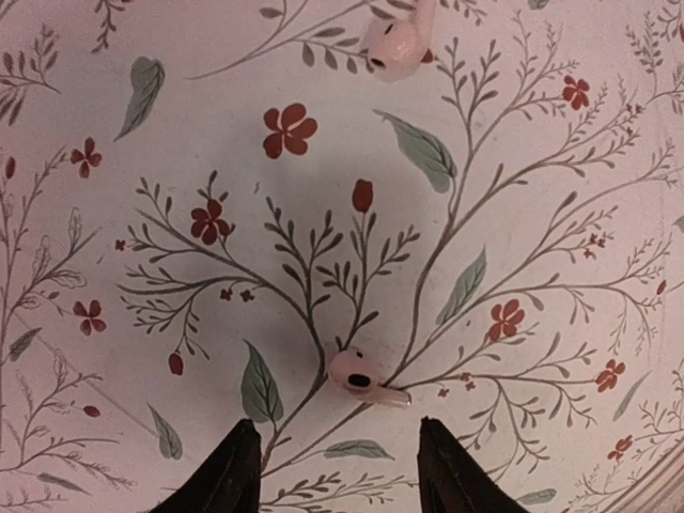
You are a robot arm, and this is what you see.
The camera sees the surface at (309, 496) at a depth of 125 millimetres.
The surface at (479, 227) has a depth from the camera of 111 millimetres.
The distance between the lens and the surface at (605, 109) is 107 millimetres.
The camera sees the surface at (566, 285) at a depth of 118 millimetres.
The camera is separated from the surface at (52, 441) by 114 millimetres.
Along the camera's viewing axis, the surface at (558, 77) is 104 millimetres out.
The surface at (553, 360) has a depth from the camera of 123 millimetres.
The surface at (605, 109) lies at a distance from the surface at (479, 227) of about 74 millimetres.
